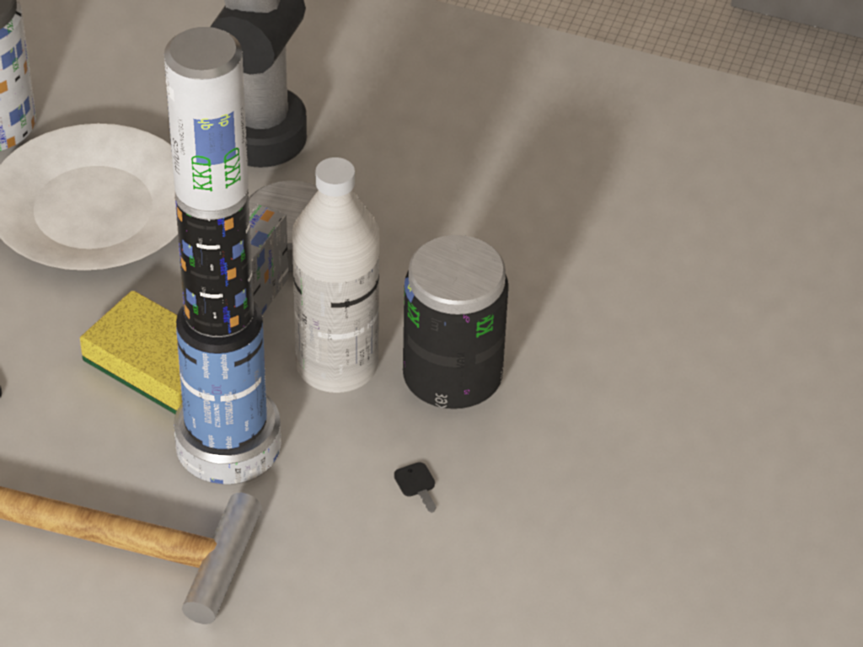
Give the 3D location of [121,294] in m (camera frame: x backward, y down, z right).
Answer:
(-2.066, -0.025, -0.265)

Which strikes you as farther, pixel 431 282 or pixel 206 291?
pixel 431 282

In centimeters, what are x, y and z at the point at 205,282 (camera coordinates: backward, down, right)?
(-177.4, -3.0, -16.7)

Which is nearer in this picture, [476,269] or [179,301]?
[476,269]

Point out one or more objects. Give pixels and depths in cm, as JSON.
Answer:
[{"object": "can", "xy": [222, 383], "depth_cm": 184.3}, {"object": "jar", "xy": [454, 322], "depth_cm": 190.2}]

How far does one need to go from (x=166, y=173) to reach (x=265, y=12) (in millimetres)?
184

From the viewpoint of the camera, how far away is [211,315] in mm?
1800

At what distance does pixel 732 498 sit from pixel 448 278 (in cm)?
28.8

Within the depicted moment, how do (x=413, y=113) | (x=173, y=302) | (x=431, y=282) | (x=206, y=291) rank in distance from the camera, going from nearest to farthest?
(x=206, y=291), (x=431, y=282), (x=173, y=302), (x=413, y=113)

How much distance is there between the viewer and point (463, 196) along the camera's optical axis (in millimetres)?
2156

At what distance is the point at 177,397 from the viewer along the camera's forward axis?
1.956 metres

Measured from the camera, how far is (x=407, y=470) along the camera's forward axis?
1.937 metres

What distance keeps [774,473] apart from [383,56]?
1.957ft

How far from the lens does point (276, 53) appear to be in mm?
2076

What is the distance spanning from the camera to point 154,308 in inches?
79.36

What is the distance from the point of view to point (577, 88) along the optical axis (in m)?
2.257

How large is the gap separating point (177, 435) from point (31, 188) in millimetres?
341

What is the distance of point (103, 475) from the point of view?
1.931 m
